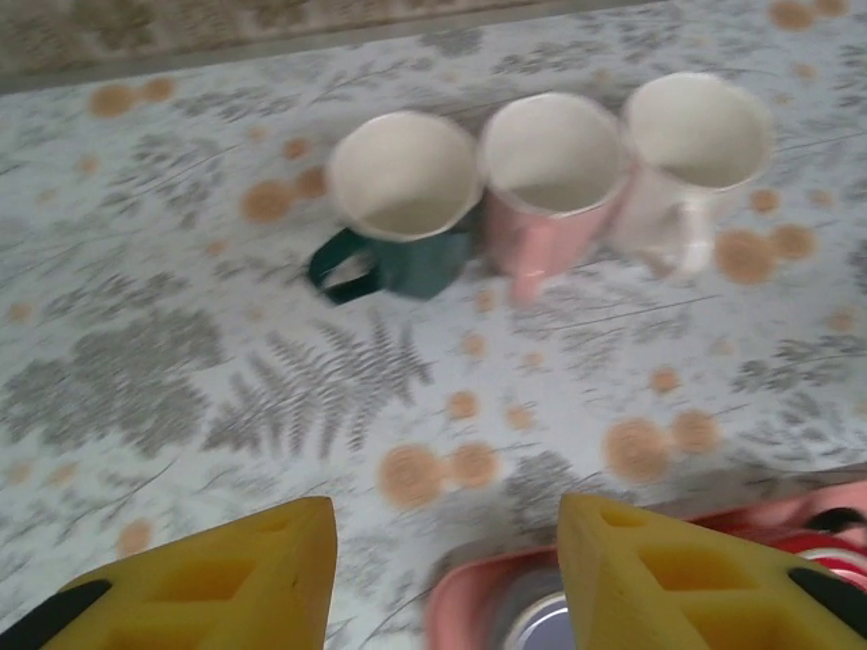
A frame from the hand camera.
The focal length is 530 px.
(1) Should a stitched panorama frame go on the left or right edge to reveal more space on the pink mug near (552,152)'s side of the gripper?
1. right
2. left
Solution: 1
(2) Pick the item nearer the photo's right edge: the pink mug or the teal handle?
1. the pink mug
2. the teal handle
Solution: 1
